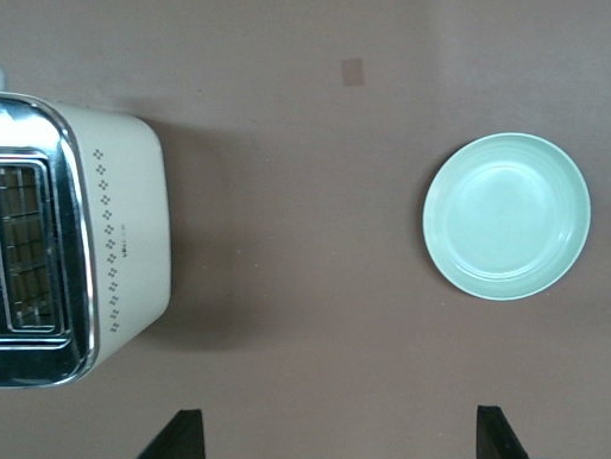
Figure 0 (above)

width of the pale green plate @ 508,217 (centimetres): 20
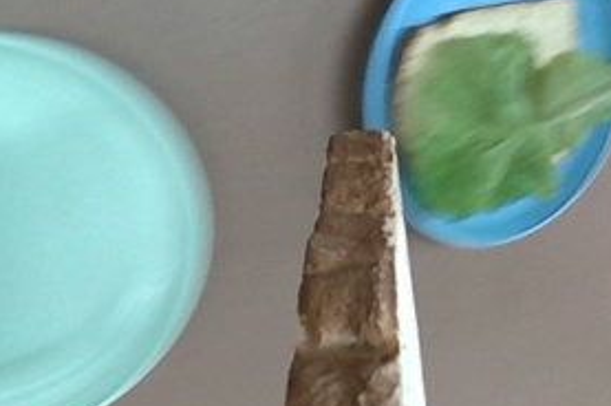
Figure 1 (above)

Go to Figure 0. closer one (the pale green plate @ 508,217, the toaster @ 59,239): toaster
